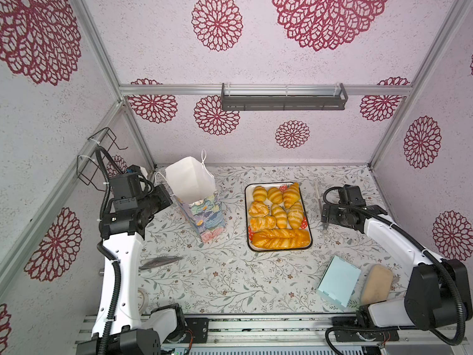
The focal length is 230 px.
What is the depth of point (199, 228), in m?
0.866
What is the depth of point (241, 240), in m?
0.970
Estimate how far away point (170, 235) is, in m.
0.988
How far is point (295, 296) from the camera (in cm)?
82.8
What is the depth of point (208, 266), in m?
0.901
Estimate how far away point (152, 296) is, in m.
0.830
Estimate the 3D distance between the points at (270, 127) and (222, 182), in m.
0.357
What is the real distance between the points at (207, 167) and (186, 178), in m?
0.265
